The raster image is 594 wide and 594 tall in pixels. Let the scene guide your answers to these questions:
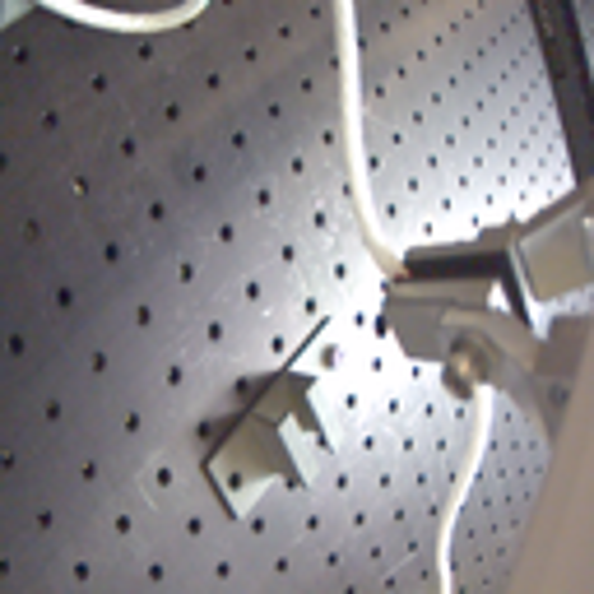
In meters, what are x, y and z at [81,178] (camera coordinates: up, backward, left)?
(0.039, -0.189, 0.093)

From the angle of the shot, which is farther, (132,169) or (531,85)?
(531,85)

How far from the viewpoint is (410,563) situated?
304mm

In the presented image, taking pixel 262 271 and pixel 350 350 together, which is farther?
pixel 350 350

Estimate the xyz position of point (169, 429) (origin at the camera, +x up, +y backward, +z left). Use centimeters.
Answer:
(-4.3, -20.9, 5.9)

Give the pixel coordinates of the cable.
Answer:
(355,141)

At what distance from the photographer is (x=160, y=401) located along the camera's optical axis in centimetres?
20.6

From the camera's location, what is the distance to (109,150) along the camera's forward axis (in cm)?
19.2

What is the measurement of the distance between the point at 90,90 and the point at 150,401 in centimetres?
10.4

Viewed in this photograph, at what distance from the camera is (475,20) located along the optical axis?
352mm

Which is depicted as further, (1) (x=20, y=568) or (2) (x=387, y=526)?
(2) (x=387, y=526)

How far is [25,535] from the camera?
170mm

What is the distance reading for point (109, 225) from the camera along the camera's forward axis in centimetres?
19.3

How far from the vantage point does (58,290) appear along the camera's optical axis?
180 mm

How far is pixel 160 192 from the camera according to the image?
0.675 ft

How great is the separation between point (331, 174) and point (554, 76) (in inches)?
22.44

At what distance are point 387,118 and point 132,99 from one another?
0.157m

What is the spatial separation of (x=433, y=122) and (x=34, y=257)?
0.253 m
